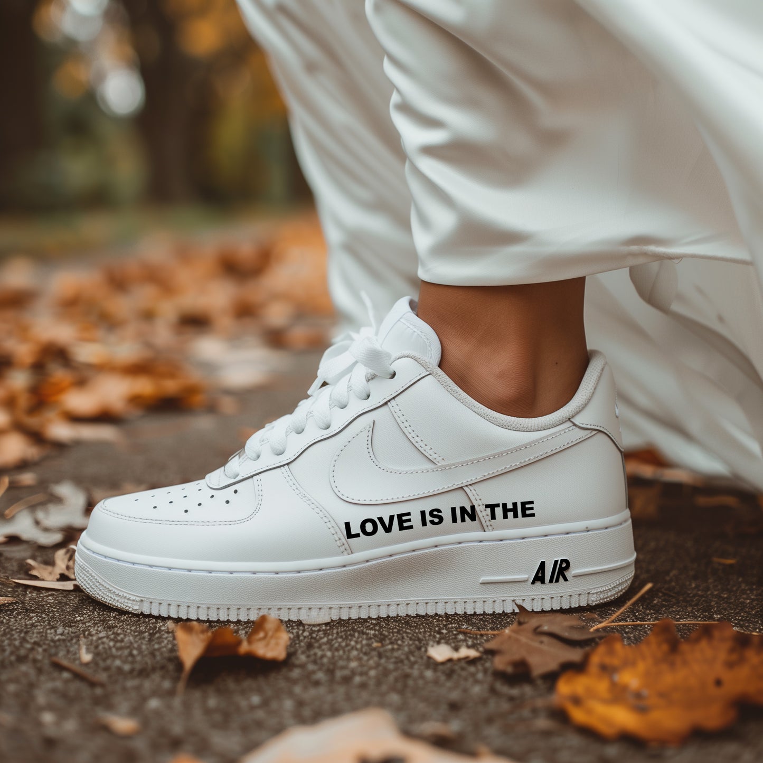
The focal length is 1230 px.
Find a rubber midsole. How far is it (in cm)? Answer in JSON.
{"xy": [393, 573], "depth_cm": 61.2}
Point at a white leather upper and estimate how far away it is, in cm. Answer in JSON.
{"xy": [380, 477], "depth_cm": 61.1}
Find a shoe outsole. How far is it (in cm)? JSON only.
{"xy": [348, 609], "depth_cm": 61.2}
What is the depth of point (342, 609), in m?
0.611
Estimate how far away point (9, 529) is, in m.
0.716
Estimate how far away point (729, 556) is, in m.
0.692
